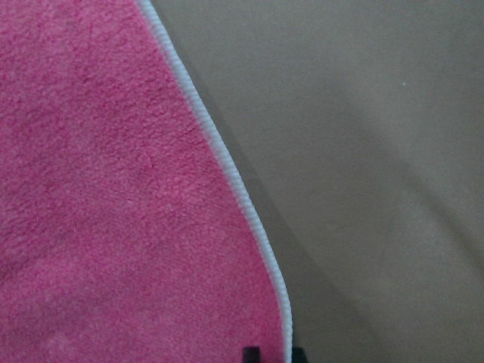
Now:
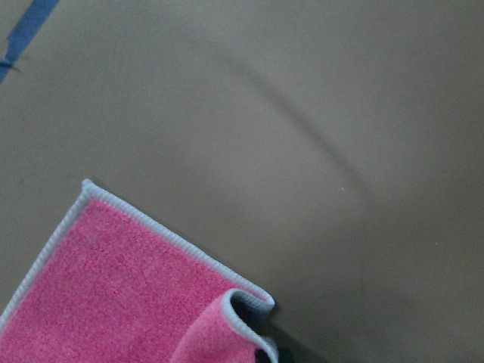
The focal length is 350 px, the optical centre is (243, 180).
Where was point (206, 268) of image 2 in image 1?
[202, 135]
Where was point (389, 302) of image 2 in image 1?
[418, 269]
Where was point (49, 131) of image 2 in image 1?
out of view
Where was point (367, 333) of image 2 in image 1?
[376, 301]
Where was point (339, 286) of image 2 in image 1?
[358, 222]
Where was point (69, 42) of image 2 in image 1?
out of view
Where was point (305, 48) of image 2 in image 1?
out of view
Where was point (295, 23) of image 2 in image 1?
out of view
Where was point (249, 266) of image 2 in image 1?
[255, 153]
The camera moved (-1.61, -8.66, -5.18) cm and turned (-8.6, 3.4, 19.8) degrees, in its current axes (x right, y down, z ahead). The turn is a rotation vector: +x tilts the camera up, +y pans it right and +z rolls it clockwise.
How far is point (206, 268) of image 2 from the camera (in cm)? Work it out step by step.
In image 1: (202, 135)
Lens distortion: small
With the camera's turn undone = (202, 135) rotated by (8.6, -3.4, -19.8) degrees = (157, 102)
Disparity in y = 102 - 268 = -166 px
Pixels from centre = 102 - 180 = -78 px
Depth = (focal length × move down - pixels from centre × move ahead) / disparity = (350 × (-8.66) - (-78) × (-5.18)) / (-166) = (-3031 - 404.04) / (-166) = -3435.04 / (-166) = 20.7 cm
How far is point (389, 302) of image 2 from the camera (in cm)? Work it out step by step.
In image 1: (418, 269)
Lens distortion: small
With the camera's turn undone = (418, 269) rotated by (8.6, -3.4, -19.8) degrees = (401, 156)
Disparity in y = 156 - 302 = -146 px
Pixels from centre = 156 - 180 = -24 px
Depth = (focal length × move down - pixels from centre × move ahead) / disparity = (350 × (-8.66) - (-24) × (-5.18)) / (-146) = (-3031 - 124.32) / (-146) = -3155.32 / (-146) = 21.6 cm
